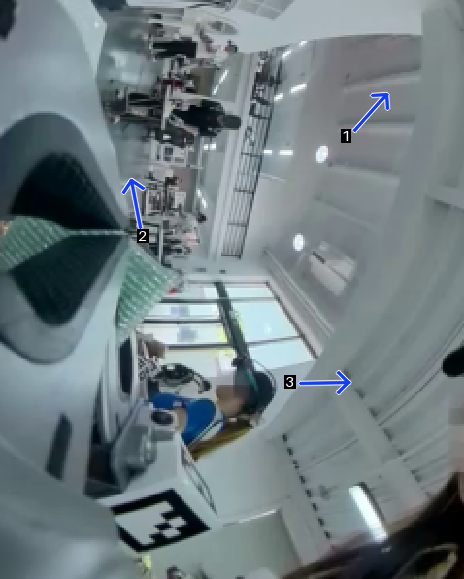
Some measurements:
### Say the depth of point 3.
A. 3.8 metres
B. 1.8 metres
B

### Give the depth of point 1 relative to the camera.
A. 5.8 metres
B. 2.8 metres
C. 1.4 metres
B

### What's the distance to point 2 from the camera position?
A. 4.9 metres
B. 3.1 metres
B

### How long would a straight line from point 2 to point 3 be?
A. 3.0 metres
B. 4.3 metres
B

